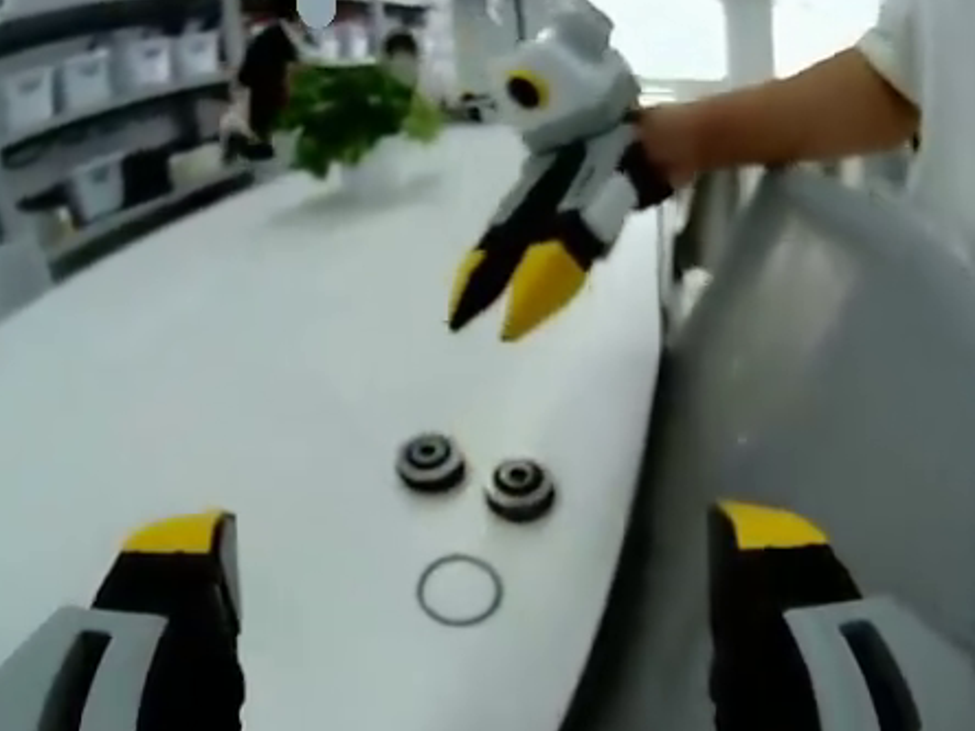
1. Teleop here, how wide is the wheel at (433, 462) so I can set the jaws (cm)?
Just about 4.3 cm.
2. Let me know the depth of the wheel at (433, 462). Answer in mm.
Maybe 280 mm.
